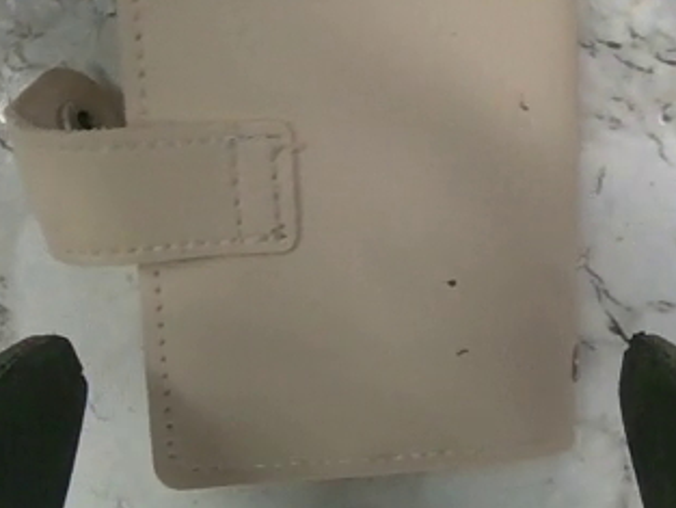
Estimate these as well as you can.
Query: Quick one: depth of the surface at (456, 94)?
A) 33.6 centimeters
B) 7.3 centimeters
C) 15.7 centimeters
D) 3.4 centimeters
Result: C) 15.7 centimeters
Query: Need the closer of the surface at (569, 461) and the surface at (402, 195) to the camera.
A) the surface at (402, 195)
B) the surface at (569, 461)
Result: A) the surface at (402, 195)
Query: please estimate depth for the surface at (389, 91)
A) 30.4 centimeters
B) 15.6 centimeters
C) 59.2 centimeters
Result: B) 15.6 centimeters
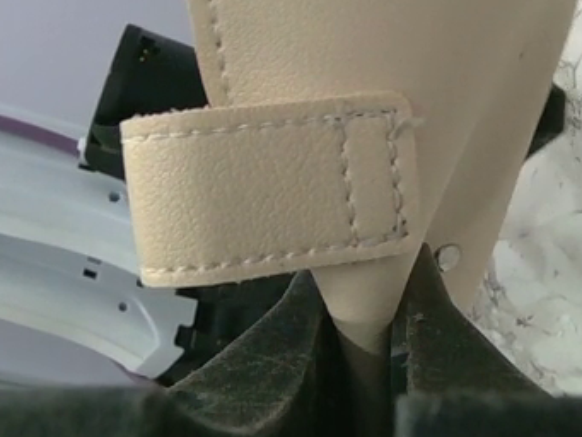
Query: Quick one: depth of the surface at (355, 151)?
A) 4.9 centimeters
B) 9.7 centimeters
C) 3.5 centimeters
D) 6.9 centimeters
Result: B) 9.7 centimeters
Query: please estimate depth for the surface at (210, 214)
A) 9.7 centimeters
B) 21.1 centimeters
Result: A) 9.7 centimeters
